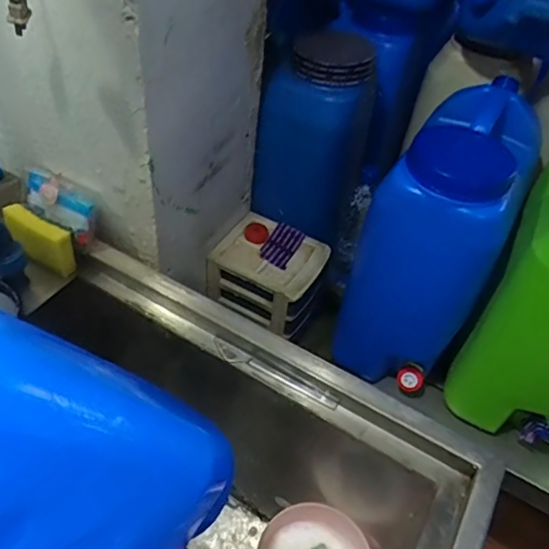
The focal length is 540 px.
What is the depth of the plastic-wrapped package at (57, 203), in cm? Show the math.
Endpoints: (26, 178), (94, 230)
Actual size: about 11.4 cm
Apparent size = sqrt((94 - 26)^2 + (230 - 178)^2) = 86 px
Distance = focal length * actual size / apparent size = 540 * 11.4 / 86 = 71.6 cm
